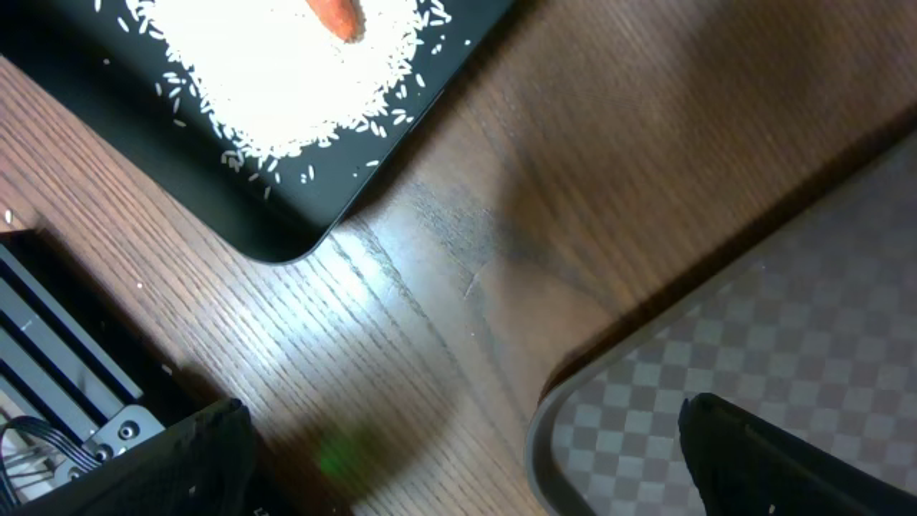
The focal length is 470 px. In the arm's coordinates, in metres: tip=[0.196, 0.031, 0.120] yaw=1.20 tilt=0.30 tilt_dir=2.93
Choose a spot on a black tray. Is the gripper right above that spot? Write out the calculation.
Black tray: at (96, 65)
Going straight down, the gripper lands at: (473, 285)
Offset right in the image ≈ -0.181 m
Offset up in the image ≈ 0.104 m
Image right, in the arm's axes = (cos(yaw), sin(yaw)) = (cos(1.20), sin(1.20)) = (0.362, 0.932)
Image up, in the arm's axes = (-sin(yaw), cos(yaw)) = (-0.932, 0.362)
Move = offset right · image right + offset up · image up = -0.181 · (0.362, 0.932) + 0.104 · (-0.932, 0.362) = (-0.162, -0.131) m
Goal = tip + move = (0.196, 0.031) + (-0.162, -0.131) = (0.034, -0.100) m
Distance to move = √((-0.162)² + (-0.131)²) = 0.208 m
Lined up (within 0.02 m)? 0.208 ≥ 0.02, so no
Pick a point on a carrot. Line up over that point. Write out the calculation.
Carrot: at (338, 23)
Going straight down, the gripper lands at: (473, 285)
Offset right in the image ≈ -0.059 m
Offset up in the image ≈ 0.116 m
Image right, in the arm's axes = (cos(yaw), sin(yaw)) = (cos(1.20), sin(1.20)) = (0.362, 0.932)
Image up, in the arm's axes = (-sin(yaw), cos(yaw)) = (-0.932, 0.362)
Move = offset right · image right + offset up · image up = -0.059 · (0.362, 0.932) + 0.116 · (-0.932, 0.362) = (-0.129, -0.013) m
Goal = tip + move = (0.196, 0.031) + (-0.129, -0.013) = (0.067, 0.018) m
Distance to move = √((-0.129)² + (-0.013)²) = 0.130 m
Lined up before moving (within 0.02 m)? 0.130 ≥ 0.02, so no
